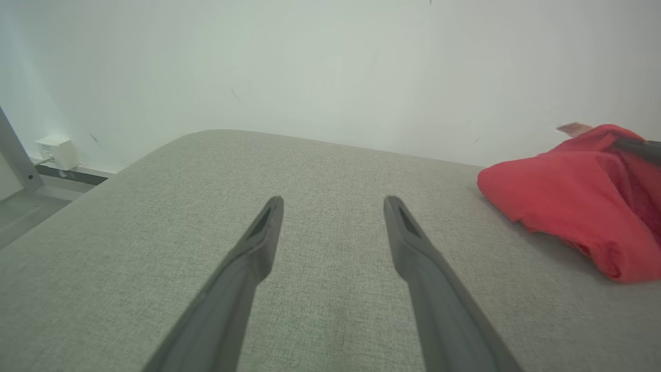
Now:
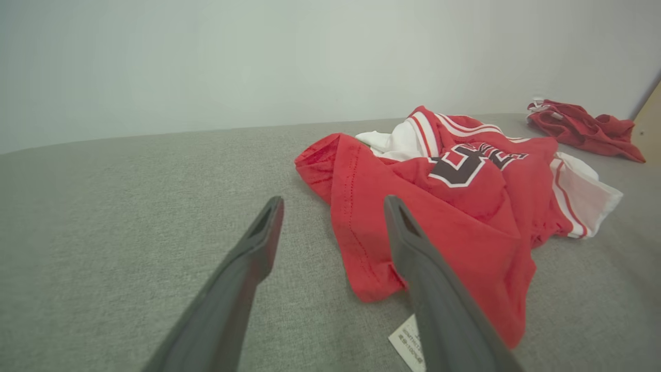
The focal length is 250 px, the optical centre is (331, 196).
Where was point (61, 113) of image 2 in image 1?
[254, 107]
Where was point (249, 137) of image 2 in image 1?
[407, 163]
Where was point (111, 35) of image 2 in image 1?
[310, 58]
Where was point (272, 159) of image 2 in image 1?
[433, 190]
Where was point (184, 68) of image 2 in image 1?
[354, 92]
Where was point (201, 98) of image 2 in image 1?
[358, 118]
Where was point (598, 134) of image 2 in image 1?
out of view
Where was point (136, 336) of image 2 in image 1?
[348, 299]
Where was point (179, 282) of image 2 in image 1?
[375, 270]
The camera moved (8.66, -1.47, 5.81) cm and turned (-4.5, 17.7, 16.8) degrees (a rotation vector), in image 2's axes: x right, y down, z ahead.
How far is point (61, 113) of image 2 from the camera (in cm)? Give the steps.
Match in image 1: (254, 107)
Lens distortion: too large to triangulate
Depth ≈ 43.4 cm
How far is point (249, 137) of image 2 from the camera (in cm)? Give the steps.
Match in image 1: (407, 163)
Lens distortion: small
With the camera's turn undone = (407, 163) rotated by (4.5, -17.7, -16.8) degrees = (314, 135)
Parallax in x = 314 - 249 = 65 px
Pixels from centre = 314 - 331 = -17 px
Depth = (focal length * move right - pixels from centre * move ahead) / parallax = (250 * 8.66 - (-17) * 5.81) / 65 = (2165 - (-98.77)) / 65 = 2263.77 / 65 = 34.8 cm
